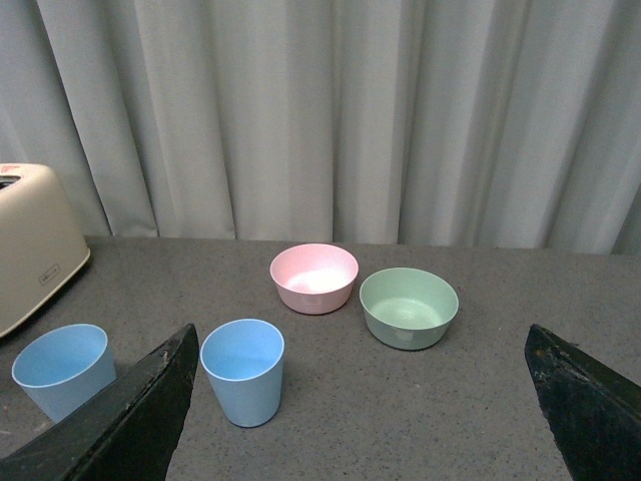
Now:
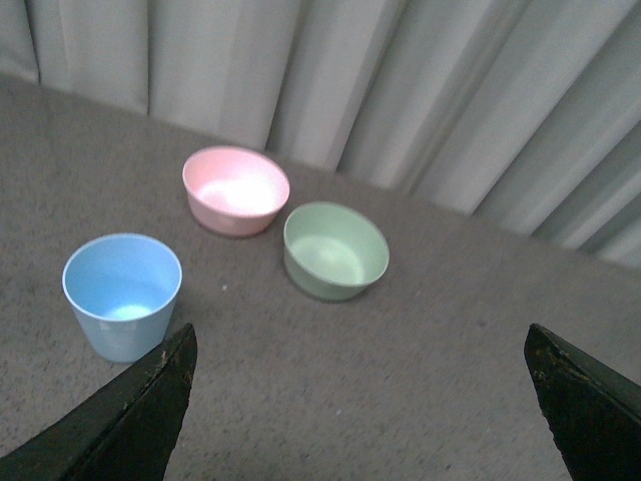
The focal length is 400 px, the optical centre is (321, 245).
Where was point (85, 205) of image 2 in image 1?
[203, 315]
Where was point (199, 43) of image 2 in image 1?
[264, 174]
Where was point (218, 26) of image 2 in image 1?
[276, 158]
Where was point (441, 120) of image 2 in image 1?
[477, 174]
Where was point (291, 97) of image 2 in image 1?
[344, 193]
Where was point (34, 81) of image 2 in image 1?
[155, 236]
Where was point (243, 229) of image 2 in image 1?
[328, 306]
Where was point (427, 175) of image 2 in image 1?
[483, 225]
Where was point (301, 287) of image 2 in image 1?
[387, 342]
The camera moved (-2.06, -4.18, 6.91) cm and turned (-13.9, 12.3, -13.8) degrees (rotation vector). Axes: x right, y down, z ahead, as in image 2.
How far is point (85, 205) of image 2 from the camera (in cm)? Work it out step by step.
Same point in image 1: (203, 315)
Lens distortion: small
With the camera's turn undone = (203, 315) rotated by (13.9, -12.3, 13.8) degrees = (100, 176)
Parallax in y = 176 − 205 = -29 px
Pixels from centre = 176 − 245 = -69 px
Depth = (focal length × move down − pixels from centre × move ahead) ÷ parallax = (400 × (-4.18) − (-69) × 6.91) ÷ (-29) = (-1672 − (-476.79)) ÷ (-29) = -1195.21 ÷ (-29) = 41.2 cm
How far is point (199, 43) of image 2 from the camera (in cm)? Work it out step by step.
Same point in image 1: (264, 174)
Lens distortion: small
With the camera's turn undone = (264, 174) rotated by (13.9, -12.3, 13.8) degrees = (198, 36)
Parallax in y = 36 − 43 = -7 px, too small to triangulate
Depth by eye ≈ 48.7 cm
